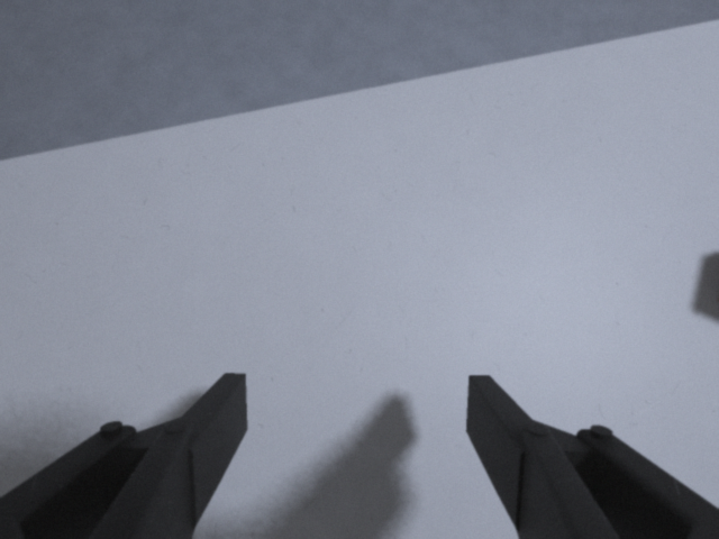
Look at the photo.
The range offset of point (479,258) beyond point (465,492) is 28 mm.
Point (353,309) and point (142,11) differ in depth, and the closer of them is point (353,309).
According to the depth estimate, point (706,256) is 191 mm from the camera.
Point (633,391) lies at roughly 171 mm from the camera.
